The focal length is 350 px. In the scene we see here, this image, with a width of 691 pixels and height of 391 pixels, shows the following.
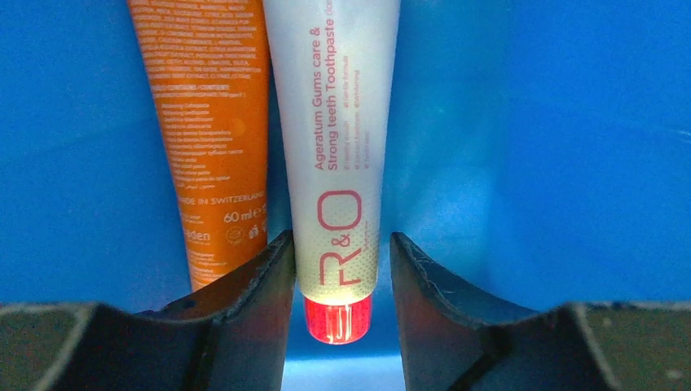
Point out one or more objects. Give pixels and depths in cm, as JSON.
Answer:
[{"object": "white toothpaste", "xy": [334, 122], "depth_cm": 10.8}, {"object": "orange toothpaste", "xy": [212, 122], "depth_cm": 11.3}]

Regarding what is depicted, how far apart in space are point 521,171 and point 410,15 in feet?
0.224

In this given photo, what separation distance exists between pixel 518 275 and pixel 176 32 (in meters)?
0.144

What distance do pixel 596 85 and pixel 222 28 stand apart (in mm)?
107

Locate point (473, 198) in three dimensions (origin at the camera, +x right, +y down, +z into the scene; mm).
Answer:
(54, 1, 149)

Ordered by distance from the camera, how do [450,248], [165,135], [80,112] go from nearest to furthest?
1. [80,112]
2. [165,135]
3. [450,248]

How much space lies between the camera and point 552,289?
11.1cm

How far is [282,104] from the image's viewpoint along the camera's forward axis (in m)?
0.114

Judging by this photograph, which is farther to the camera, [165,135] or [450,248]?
[450,248]

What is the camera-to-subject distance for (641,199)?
3.00 inches

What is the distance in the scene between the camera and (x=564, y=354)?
3.6 centimetres

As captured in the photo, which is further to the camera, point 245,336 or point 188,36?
point 188,36

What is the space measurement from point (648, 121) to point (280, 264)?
3.96 inches

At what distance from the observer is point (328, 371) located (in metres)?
0.180

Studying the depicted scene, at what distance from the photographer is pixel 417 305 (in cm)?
9.4

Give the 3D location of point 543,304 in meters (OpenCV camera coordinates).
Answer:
(0.066, 0.037, 0.117)

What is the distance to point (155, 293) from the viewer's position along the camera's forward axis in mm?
125

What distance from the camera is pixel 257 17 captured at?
110mm
